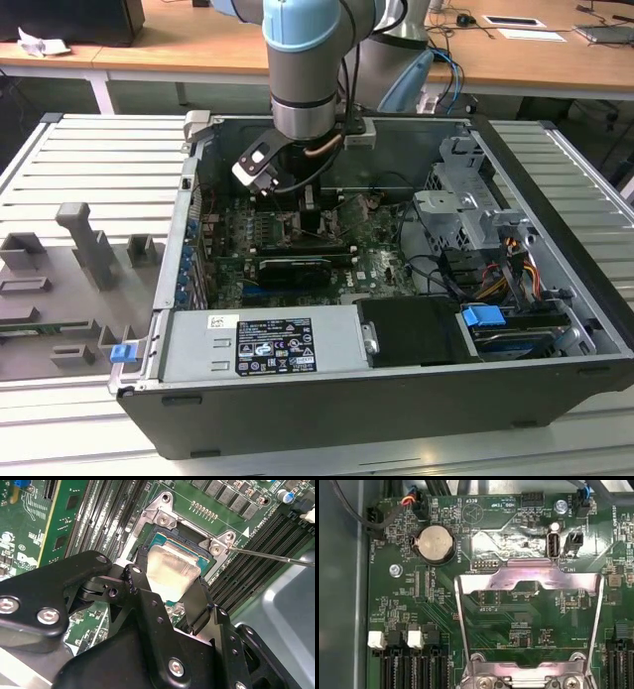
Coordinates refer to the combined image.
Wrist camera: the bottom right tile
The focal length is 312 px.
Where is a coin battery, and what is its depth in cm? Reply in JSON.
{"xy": [434, 543], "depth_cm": 17.2}
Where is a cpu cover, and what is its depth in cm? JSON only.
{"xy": [529, 580], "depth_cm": 17.4}
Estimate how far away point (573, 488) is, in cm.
19.0
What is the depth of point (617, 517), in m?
0.176
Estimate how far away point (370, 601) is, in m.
0.176
